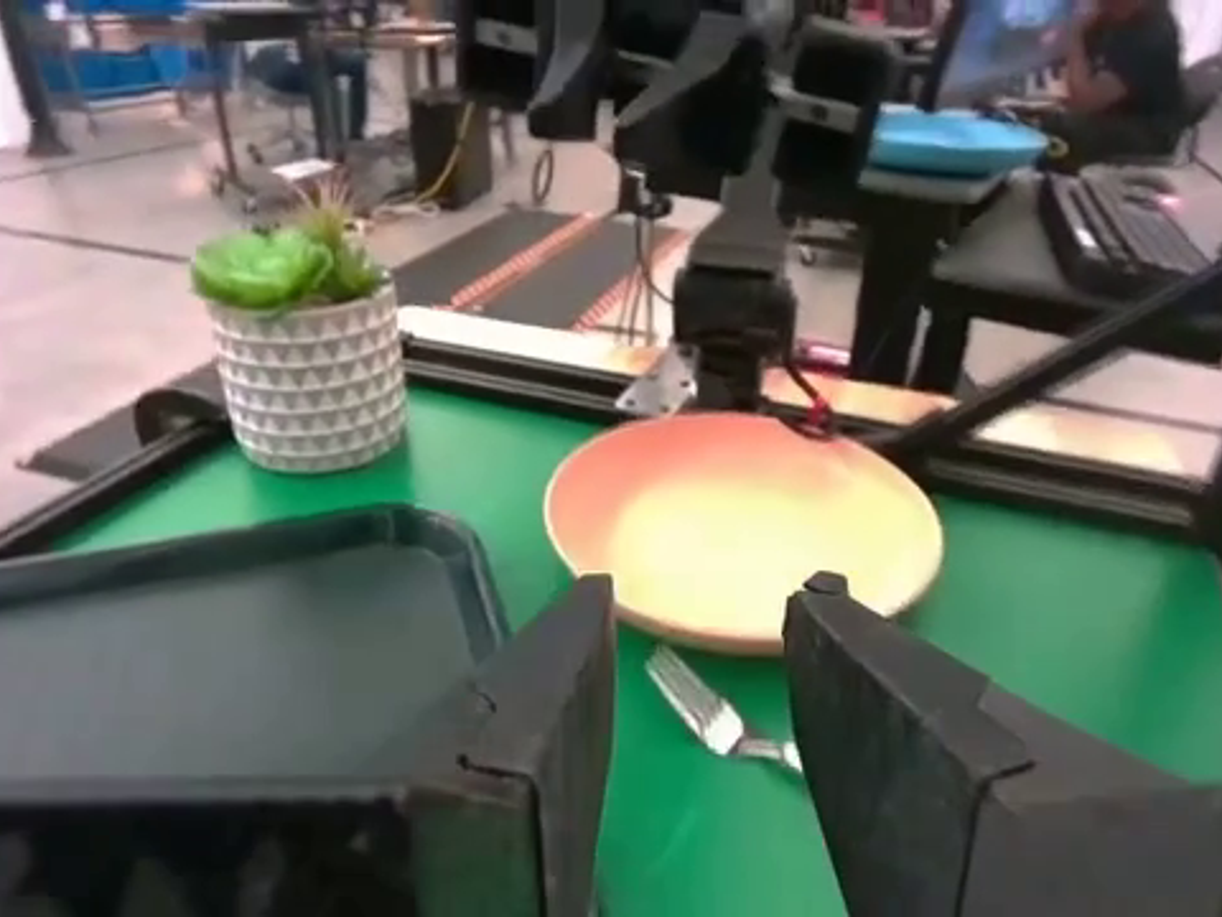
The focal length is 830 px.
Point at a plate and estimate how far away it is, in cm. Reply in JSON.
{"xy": [706, 505], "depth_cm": 60.5}
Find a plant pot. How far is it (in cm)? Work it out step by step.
Position in the image: (309, 360)
Endpoints: (224, 393), (404, 372)
Apparent size = √((404 - 224)² + (393 - 372)²) = 181 px
True size ≈ 13.1 cm
Distance = focal length · true size / apparent size = 830 · 13.1 / 181 = 60.1 cm
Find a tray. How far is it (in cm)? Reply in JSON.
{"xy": [225, 653], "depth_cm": 46.6}
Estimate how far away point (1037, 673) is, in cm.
47.7
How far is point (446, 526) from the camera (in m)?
0.537
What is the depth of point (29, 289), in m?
3.478
